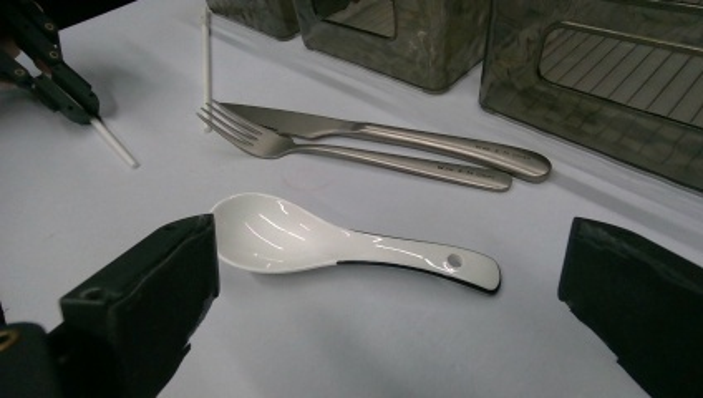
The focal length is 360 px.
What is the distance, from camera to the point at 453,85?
0.247 metres

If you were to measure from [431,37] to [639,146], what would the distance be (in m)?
0.124

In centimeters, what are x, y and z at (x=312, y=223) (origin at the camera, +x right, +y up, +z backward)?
(-1.9, -1.2, -17.8)

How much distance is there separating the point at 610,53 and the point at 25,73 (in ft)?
1.359

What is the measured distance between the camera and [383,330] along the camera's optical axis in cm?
14.5

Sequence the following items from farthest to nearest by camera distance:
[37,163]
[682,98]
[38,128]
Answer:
[38,128] > [37,163] > [682,98]

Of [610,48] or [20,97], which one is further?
[20,97]

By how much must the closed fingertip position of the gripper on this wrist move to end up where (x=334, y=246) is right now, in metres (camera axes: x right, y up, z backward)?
(-0.017, -0.016, -0.060)

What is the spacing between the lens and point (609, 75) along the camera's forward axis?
227mm

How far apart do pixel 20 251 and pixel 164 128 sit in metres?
0.118

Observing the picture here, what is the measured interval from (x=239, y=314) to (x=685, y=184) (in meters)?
0.214

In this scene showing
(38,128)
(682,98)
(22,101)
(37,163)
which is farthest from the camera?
(22,101)

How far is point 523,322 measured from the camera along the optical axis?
0.454ft

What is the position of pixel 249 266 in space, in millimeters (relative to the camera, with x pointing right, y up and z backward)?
(-46, -31, -164)

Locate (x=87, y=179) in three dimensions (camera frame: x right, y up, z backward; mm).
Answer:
(-183, 13, -249)

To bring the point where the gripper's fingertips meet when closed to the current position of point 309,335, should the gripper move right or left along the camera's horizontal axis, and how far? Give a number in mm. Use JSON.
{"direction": "left", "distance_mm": 26}

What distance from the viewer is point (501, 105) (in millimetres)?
214

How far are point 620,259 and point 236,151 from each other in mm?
217

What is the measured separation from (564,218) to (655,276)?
0.111 m

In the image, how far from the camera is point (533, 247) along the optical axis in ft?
0.520

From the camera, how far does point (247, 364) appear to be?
146mm

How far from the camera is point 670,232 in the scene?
0.505ft

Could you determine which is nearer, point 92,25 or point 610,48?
point 610,48

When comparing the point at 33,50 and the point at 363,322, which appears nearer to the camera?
the point at 363,322

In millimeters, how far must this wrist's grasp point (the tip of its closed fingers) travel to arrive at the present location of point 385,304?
56

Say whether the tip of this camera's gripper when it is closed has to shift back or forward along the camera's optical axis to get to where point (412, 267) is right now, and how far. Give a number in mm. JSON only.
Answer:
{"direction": "forward", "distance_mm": 45}

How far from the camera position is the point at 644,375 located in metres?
0.069
